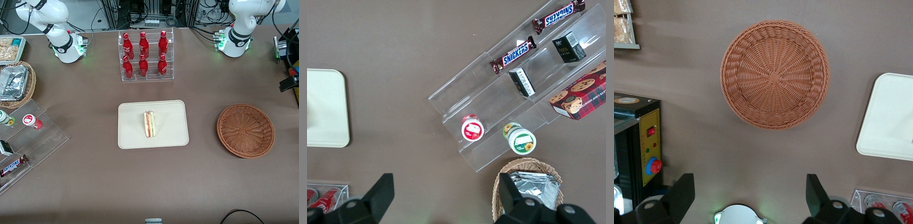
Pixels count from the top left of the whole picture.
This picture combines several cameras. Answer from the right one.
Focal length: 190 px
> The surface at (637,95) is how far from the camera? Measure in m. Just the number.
0.613
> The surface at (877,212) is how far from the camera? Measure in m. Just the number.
0.094
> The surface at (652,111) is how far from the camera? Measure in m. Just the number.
0.574
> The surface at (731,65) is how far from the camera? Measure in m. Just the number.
0.533
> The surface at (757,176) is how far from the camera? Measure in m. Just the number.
0.677
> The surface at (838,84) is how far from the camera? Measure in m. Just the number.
0.564
